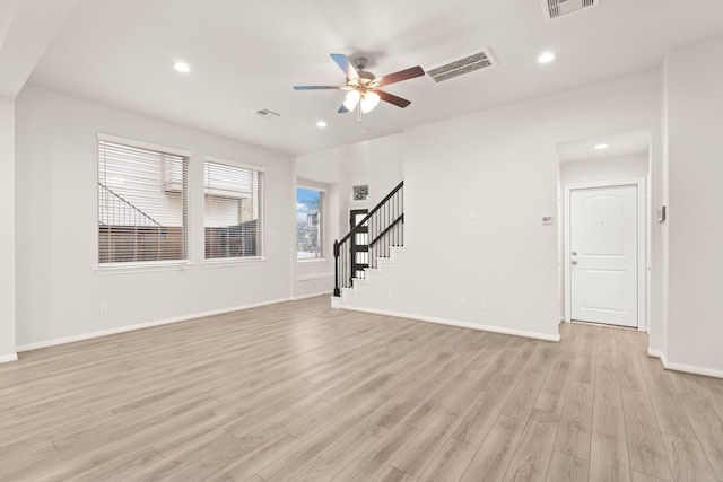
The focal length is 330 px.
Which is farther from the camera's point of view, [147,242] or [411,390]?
[147,242]

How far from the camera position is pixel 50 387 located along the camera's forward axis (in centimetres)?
291

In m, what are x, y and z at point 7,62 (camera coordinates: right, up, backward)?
(-3.09, 1.56, -2.91)

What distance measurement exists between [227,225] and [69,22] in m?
3.70

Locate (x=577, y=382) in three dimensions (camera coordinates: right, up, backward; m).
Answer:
(1.95, -1.27, -3.00)

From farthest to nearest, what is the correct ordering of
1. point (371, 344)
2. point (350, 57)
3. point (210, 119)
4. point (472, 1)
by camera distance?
1. point (210, 119)
2. point (371, 344)
3. point (350, 57)
4. point (472, 1)

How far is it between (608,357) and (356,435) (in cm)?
311

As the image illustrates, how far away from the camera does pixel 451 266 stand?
5035 millimetres

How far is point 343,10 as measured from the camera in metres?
2.65

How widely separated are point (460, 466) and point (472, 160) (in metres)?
4.00

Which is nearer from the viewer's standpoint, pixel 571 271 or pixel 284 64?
pixel 284 64

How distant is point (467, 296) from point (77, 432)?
4375 millimetres

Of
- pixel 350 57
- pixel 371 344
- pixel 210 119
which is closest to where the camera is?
pixel 350 57

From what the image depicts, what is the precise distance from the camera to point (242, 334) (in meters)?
4.50

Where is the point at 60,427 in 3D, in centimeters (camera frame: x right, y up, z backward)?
(-205, -127, -227)

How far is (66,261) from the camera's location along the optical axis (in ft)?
13.8

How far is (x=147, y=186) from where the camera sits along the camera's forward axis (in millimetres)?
5023

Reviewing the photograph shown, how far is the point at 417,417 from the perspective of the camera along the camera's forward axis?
2385mm

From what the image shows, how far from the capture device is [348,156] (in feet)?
28.2

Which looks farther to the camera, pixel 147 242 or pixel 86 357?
pixel 147 242

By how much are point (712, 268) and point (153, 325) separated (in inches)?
265

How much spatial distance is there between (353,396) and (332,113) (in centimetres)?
376

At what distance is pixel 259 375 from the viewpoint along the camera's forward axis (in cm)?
313
